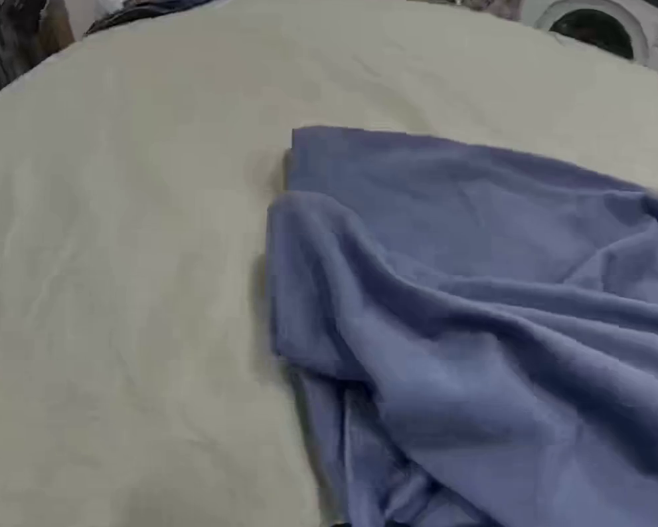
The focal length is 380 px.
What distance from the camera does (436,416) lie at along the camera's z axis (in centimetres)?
13.1

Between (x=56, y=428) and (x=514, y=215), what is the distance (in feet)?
0.82

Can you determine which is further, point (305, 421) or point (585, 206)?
point (585, 206)

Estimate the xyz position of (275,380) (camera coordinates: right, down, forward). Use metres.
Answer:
(-0.021, 0.043, 0.137)

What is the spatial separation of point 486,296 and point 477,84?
0.26 meters

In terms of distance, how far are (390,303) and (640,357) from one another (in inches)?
5.39

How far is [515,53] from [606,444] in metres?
0.51

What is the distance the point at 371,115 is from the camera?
0.866 feet

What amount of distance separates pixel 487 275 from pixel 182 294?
14.5cm

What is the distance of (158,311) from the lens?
0.495 feet

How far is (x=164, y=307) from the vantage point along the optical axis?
15.2 cm

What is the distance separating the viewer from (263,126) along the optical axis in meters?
0.25

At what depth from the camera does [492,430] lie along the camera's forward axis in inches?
5.07

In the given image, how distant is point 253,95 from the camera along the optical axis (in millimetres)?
289

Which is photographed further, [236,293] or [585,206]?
[585,206]

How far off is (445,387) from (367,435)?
1.41 inches

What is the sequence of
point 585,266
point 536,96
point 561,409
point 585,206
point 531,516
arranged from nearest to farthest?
point 531,516, point 561,409, point 585,266, point 585,206, point 536,96

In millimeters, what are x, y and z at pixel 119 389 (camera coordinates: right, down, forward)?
(-83, 44, 128)

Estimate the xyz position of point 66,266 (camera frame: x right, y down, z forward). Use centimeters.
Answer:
(-13.6, -0.7, 17.0)

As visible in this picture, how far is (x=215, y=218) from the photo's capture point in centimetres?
18.8

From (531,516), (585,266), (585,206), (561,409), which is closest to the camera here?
(531,516)

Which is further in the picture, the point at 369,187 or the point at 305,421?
the point at 369,187

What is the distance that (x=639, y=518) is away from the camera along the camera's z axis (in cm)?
10.7
